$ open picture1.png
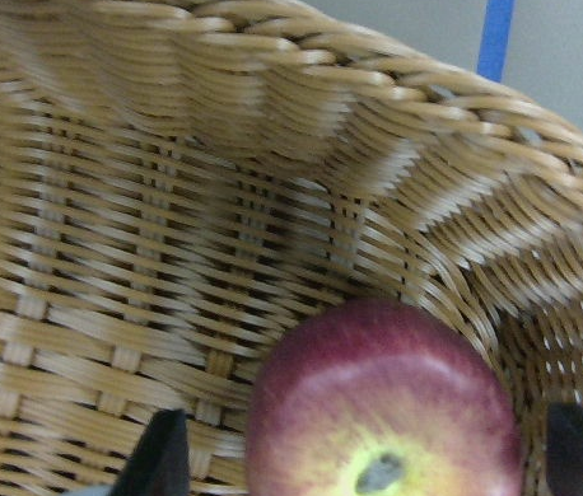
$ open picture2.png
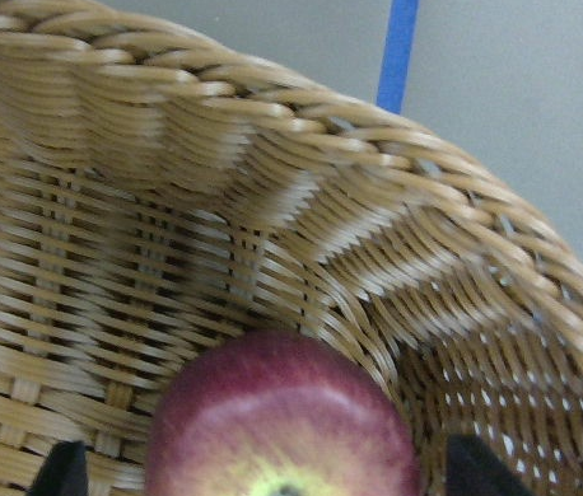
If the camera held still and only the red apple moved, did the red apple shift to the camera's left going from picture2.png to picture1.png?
no

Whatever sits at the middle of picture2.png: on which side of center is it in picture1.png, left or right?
right

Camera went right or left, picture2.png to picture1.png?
left

